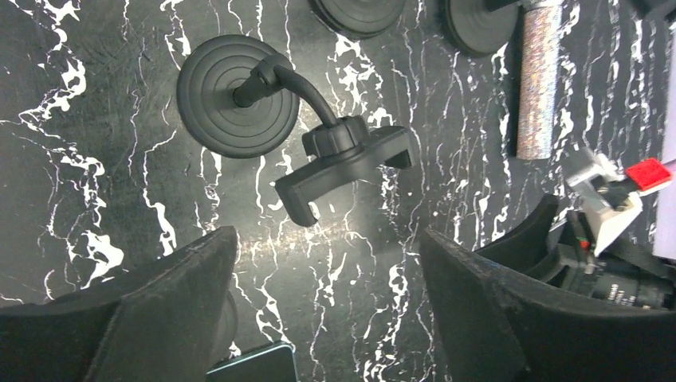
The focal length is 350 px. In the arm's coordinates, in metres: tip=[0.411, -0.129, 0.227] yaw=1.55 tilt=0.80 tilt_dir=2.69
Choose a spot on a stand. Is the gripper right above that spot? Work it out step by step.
Stand: at (249, 127)
Going straight down, the gripper lands at: (308, 222)
Offset right in the picture ≈ 0.005 m, ignoring height (the point only appears left of the landing spot because of the viewpoint)
Offset up in the picture ≈ 0.049 m
Picture right, in the arm's axes = (cos(yaw), sin(yaw)) = (cos(1.55), sin(1.55)) = (0.021, 1.000)
Picture up, in the arm's axes = (-sin(yaw), cos(yaw)) = (-1.000, 0.021)
Move = offset right × picture right + offset up × picture up = 0.005 × (0.021, 1.000) + 0.049 × (-1.000, 0.021) = (-0.049, 0.006) m
Target = tip + move = (0.411, -0.129) + (-0.049, 0.006) = (0.362, -0.123) m
Distance to move = √((-0.049)² + 0.006²) = 0.049 m
Lined up (within 0.02 m)? 0.049 ≥ 0.02, so no
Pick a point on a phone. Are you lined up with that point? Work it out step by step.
Phone: at (266, 365)
Going straight down, the gripper lands at: (308, 222)
Offset right in the picture ≈ 0.016 m, ignoring height (the point only appears left of the landing spot because of the viewpoint)
Offset up in the picture ≈ -0.207 m
Picture right, in the arm's axes = (cos(yaw), sin(yaw)) = (cos(1.55), sin(1.55)) = (0.021, 1.000)
Picture up, in the arm's axes = (-sin(yaw), cos(yaw)) = (-1.000, 0.021)
Move = offset right × picture right + offset up × picture up = 0.016 × (0.021, 1.000) + (-0.207) × (-1.000, 0.021) = (0.207, 0.012) m
Target = tip + move = (0.411, -0.129) + (0.207, 0.012) = (0.618, -0.117) m
Distance to move = √(0.207² + 0.012²) = 0.207 m
Lined up (within 0.02 m)? 0.207 ≥ 0.02, so no
